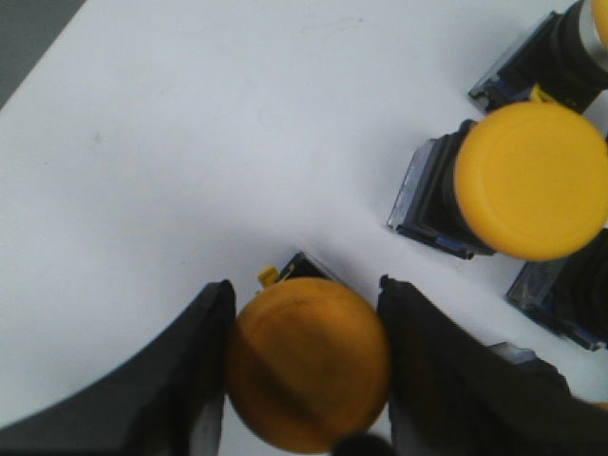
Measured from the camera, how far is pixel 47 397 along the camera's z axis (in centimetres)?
17.5

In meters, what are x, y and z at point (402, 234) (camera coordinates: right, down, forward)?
(0.036, 0.009, 0.173)

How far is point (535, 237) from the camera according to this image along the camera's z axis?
0.362 ft

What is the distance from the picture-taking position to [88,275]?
17.8 cm

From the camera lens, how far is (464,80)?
0.19m

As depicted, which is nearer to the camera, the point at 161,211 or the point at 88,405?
the point at 88,405

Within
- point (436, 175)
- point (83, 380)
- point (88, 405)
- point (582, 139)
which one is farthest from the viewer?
point (83, 380)

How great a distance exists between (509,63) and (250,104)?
3.72 inches

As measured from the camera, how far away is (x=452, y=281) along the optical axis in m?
0.19

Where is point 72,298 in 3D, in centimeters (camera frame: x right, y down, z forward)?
(-8.7, 3.4, 17.7)

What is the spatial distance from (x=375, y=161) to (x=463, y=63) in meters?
0.05

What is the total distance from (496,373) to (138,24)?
0.577 feet

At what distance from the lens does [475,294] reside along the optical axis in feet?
0.61

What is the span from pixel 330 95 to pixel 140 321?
0.375 ft

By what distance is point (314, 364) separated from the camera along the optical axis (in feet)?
0.33

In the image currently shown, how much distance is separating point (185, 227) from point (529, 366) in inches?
5.21

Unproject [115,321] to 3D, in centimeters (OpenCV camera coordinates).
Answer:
(-7.1, 4.2, 17.8)

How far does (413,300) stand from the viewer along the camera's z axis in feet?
0.32

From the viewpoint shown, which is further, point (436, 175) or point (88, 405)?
point (436, 175)

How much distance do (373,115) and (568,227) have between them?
94 millimetres

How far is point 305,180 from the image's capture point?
185 millimetres

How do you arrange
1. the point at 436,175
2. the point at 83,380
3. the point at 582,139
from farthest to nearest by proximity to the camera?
1. the point at 83,380
2. the point at 436,175
3. the point at 582,139

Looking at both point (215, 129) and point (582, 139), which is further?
point (215, 129)
